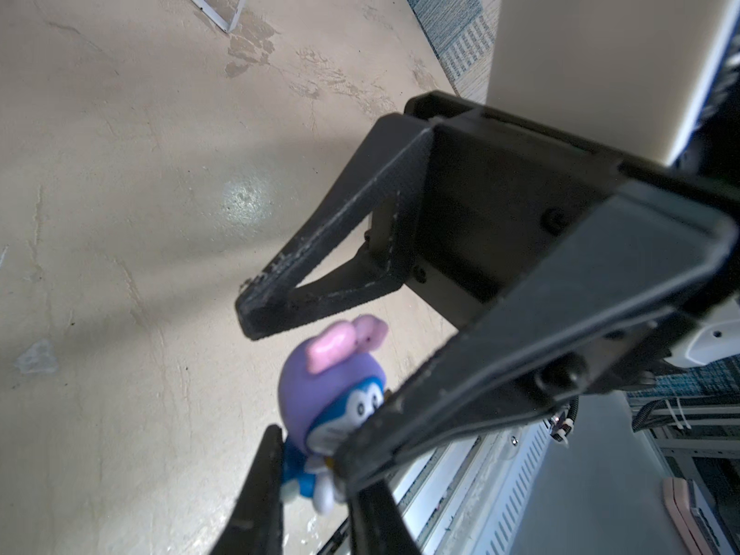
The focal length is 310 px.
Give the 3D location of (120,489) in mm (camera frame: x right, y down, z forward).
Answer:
(-131, 104, 148)

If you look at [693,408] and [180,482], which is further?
[693,408]

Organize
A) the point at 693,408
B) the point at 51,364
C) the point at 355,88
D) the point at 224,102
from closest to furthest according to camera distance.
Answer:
1. the point at 51,364
2. the point at 224,102
3. the point at 355,88
4. the point at 693,408

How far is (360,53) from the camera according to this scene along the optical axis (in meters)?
0.471

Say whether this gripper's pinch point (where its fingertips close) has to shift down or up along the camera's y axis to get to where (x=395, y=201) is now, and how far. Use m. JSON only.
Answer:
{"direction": "up", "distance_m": 0.073}

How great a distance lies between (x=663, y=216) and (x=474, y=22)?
80.0cm

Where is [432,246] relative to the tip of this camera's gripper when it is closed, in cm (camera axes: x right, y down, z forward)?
(3.9, -6.0, 3.5)

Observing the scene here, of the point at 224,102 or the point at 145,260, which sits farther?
the point at 224,102

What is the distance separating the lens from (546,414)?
104 mm

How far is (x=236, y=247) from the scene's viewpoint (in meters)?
0.233

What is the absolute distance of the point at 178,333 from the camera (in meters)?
0.187

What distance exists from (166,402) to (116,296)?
0.221 feet

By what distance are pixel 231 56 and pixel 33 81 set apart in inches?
6.77

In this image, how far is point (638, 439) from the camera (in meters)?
0.664

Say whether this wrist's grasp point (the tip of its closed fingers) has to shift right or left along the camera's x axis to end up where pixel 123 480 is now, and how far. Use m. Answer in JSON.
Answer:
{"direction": "left", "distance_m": 0.115}

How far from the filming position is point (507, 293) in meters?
0.070

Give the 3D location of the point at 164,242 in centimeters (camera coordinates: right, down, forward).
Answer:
(-14.4, -2.3, 19.8)

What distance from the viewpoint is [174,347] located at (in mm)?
184

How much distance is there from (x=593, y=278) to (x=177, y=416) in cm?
20.7

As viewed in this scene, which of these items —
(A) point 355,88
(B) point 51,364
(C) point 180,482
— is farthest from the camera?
(A) point 355,88

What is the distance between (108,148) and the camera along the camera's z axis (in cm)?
18.9

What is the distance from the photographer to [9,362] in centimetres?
13.1

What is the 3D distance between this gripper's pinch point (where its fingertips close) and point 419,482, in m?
0.241

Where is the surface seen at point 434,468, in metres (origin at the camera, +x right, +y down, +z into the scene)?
(0.058, 0.167, 0.309)

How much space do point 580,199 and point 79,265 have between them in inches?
9.29

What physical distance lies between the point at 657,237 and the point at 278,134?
0.304 metres

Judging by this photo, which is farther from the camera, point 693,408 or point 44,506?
point 693,408
